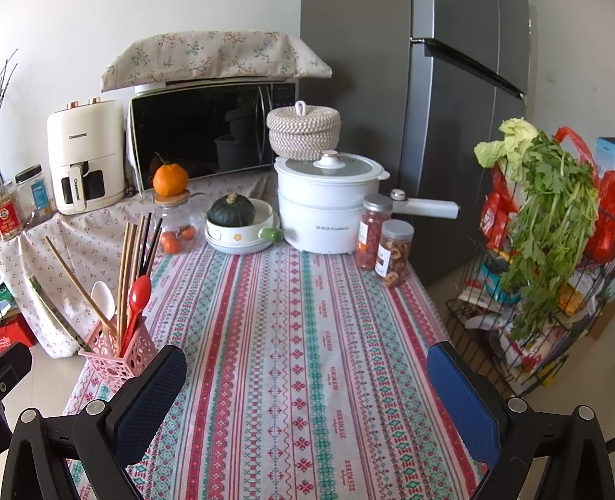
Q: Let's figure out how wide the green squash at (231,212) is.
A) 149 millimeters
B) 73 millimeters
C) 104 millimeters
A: C)
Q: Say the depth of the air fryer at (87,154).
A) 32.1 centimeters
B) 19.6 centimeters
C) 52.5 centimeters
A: C)
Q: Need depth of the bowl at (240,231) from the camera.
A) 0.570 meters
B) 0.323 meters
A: A)
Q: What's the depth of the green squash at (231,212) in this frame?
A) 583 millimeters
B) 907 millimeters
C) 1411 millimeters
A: A)
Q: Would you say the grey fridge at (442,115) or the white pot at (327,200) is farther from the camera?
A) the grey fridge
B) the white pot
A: A)
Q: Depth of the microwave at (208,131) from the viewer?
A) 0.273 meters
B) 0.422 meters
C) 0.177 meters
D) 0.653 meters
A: D)
